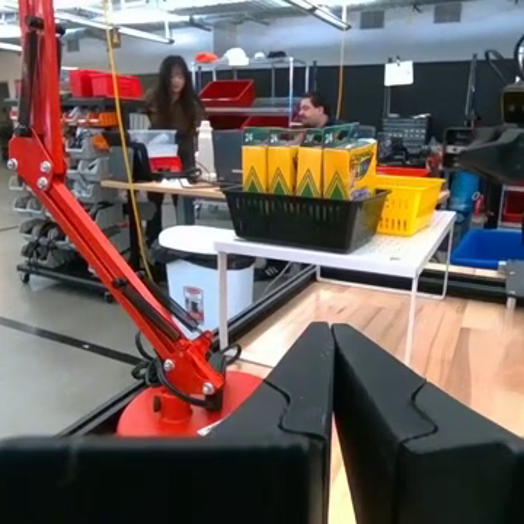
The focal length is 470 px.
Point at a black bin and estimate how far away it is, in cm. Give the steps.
Position in the image: (307, 219)
Endpoints: (304, 248), (306, 197)
Apparent size = √((306 − 304)² + (248 − 197)²) = 51 px
Physical size ≈ 5.0 cm
Depth = focal length × physical size ÷ apparent size = 470 × 5.0 ÷ 51 = 46.1 cm
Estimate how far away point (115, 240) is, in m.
2.851
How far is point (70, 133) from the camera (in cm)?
282.9
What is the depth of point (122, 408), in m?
0.411
